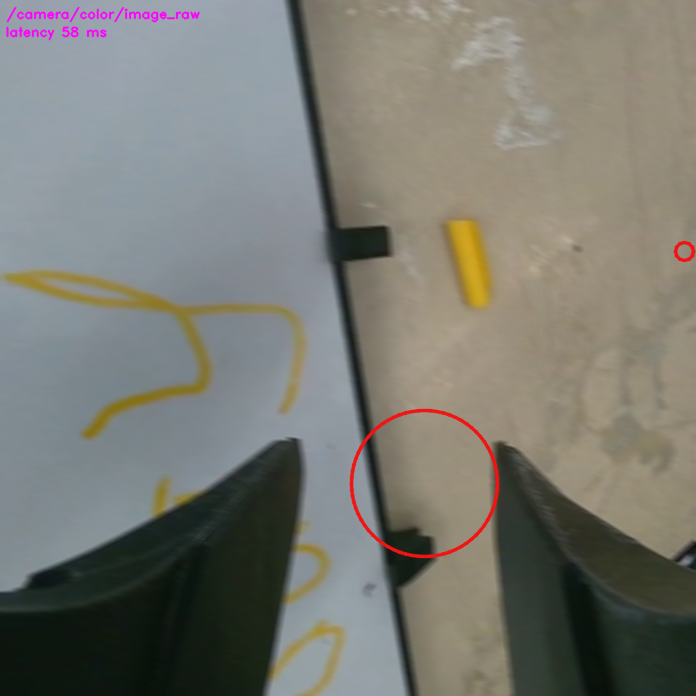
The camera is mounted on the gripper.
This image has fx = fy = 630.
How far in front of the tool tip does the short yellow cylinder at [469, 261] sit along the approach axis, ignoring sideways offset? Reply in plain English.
Approximately 13.9 centimetres.

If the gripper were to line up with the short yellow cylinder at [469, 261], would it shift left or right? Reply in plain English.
It's right for the short yellow cylinder at [469, 261].

